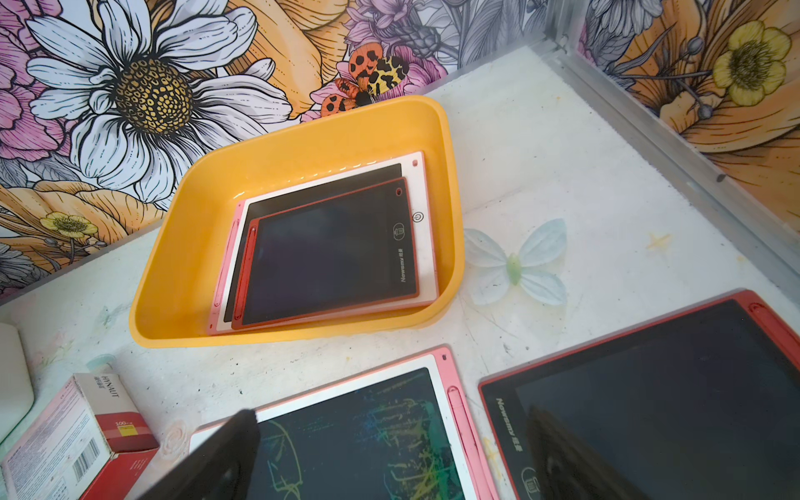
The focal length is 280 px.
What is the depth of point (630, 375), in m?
0.23
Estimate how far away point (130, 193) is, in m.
0.46
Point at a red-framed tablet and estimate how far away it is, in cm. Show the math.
Pixel: (329, 259)
Endpoints: (240, 276), (414, 235)
Apparent size = √((414 - 240)² + (276 - 235)²) = 179 px
Actual size ≈ 23.0 cm
Distance from the camera = focal length · actual size / apparent size = 280 · 23.0 / 179 = 36.0 cm
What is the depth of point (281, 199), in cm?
40.2
